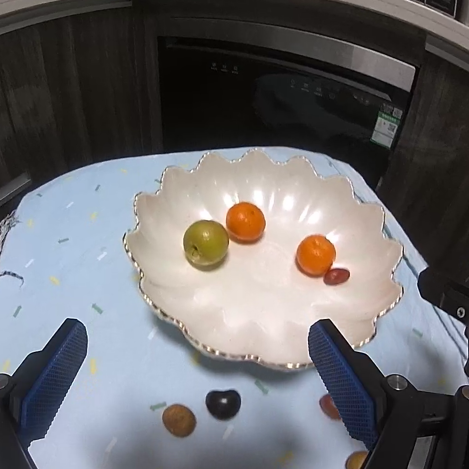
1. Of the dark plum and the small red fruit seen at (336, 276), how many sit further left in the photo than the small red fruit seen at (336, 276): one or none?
One.
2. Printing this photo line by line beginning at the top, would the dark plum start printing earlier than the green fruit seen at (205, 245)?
No.
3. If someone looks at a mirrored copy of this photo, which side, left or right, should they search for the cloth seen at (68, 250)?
Right.
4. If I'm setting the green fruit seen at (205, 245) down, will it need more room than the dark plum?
Yes.
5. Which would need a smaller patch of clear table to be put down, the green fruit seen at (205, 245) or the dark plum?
The dark plum.
